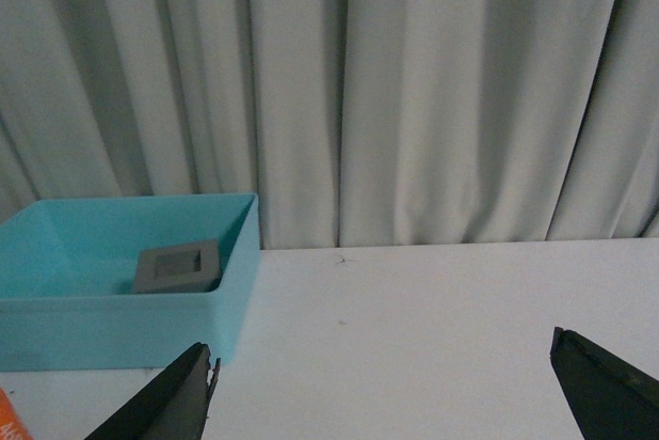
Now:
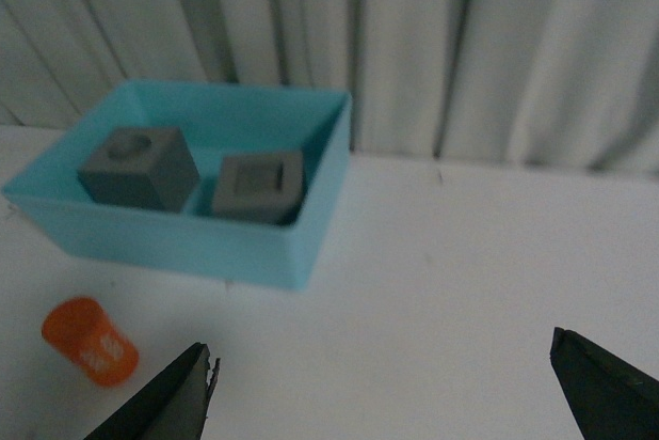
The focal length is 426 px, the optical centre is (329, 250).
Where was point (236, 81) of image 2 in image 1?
[151, 195]
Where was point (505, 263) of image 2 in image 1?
[409, 316]
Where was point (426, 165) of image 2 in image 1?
[329, 250]
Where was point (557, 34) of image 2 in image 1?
[411, 140]
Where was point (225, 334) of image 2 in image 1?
hidden
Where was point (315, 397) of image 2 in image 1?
out of view
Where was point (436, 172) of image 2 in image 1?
[339, 255]
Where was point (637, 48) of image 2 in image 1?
[469, 148]
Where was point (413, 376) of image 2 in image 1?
[343, 423]
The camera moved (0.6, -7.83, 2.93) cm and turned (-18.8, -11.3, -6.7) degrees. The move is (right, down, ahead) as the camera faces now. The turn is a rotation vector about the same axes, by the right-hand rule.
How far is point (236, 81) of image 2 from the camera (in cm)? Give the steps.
Match in image 1: (151, 195)
Lens distortion: small
Corrected for the turn = (151, 195) rotated by (18.8, 11.3, 6.7) degrees = (246, 32)
Parallax in y = 32 - 81 = -49 px
Pixels from centre = 32 - 250 = -218 px
Depth = (focal length * move down - pixels from centre * move ahead) / parallax = (426 * (-7.83) - (-218) * 2.93) / (-49) = (-3335.58 - (-638.74)) / (-49) = -2696.84 / (-49) = 55.0 cm
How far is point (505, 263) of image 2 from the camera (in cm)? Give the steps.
Match in image 1: (409, 316)
Lens distortion: small
Corrected for the turn = (409, 316) rotated by (18.8, 11.3, 6.7) degrees = (501, 189)
Parallax in y = 189 - 263 = -74 px
Pixels from centre = 189 - 250 = -61 px
Depth = (focal length * move down - pixels from centre * move ahead) / parallax = (426 * (-7.83) - (-61) * 2.93) / (-74) = (-3335.58 - (-178.73)) / (-74) = -3156.85 / (-74) = 42.7 cm
